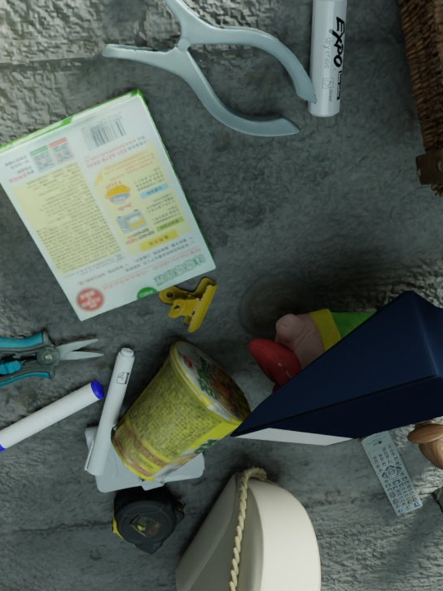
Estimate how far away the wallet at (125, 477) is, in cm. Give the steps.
Opposite edges: (84, 437), (204, 469)
Real size ≈ 12.7 cm
Size in the image = √((204 - 84)² + (469 - 437)²) = 124 px
Focal length ≈ 750 px
Depth = focal length · real size / size in the image = 750 · 12.7 / 124 = 76.8 cm
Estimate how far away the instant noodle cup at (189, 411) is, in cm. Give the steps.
Opposite edges: (221, 367), (128, 469)
Real size ≈ 12.7 cm
Size in the image = √((221 - 128)² + (469 - 367)²) = 138 px
Depth = focal length · real size / size in the image = 750 · 12.7 / 138 = 69.0 cm
